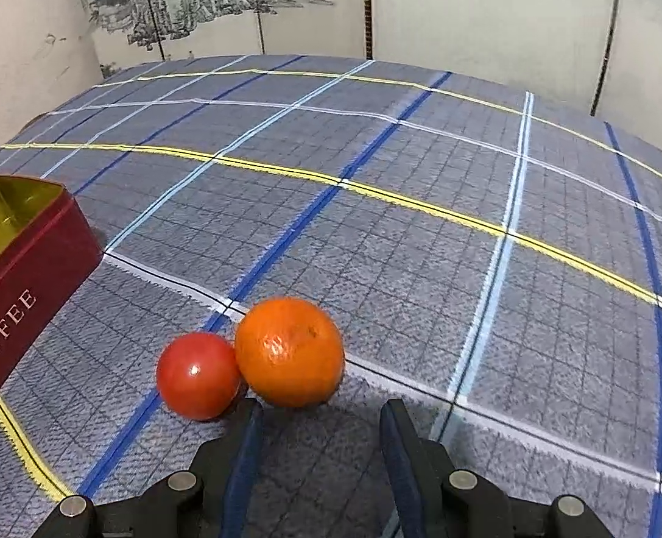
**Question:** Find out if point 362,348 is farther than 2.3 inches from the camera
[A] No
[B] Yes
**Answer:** B

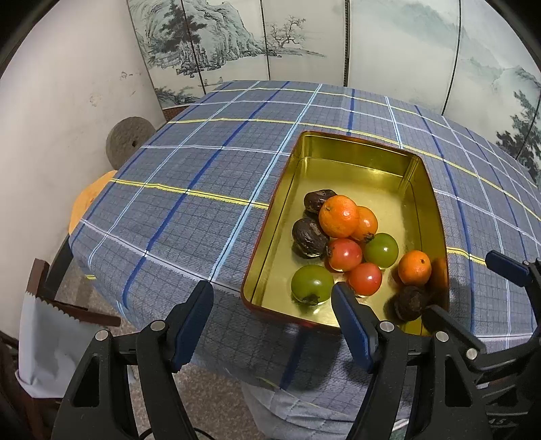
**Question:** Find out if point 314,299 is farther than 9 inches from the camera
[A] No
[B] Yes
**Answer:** A

